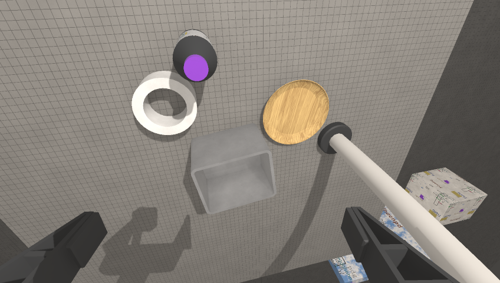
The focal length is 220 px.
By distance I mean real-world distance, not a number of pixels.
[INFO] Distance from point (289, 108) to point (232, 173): 21.9 cm
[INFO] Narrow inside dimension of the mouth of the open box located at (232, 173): 11.9 cm
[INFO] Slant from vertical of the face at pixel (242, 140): 0°
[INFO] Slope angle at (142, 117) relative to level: 1°
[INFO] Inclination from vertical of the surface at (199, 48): 29°
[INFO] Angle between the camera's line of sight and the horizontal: 56°
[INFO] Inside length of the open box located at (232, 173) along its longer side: 14.7 cm
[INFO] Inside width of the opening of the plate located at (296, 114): 16.0 cm
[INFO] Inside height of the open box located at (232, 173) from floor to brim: 11.0 cm
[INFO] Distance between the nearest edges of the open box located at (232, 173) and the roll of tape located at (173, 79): 4.8 cm
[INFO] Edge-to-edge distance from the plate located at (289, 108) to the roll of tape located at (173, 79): 14.5 cm
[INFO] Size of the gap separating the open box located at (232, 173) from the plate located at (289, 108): 1.3 cm
